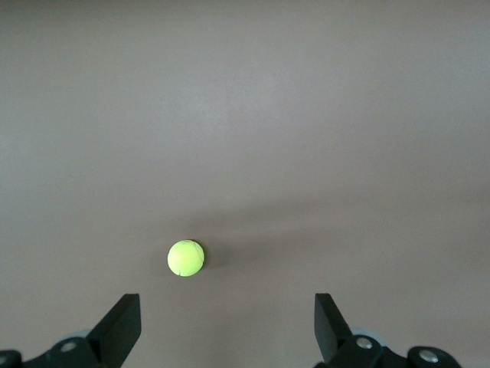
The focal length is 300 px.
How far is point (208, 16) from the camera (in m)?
0.535
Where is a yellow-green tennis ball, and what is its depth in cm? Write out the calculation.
Position in the image: (186, 254)
Endpoints: (168, 258), (204, 258)
Apparent size = 204 - 168 = 36 px
Physical size: about 6.5 cm
Depth = focal length * physical size / apparent size = 300 * 6.5 / 36 = 54.2 cm
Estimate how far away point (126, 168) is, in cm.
56.5
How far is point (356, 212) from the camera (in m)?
0.584
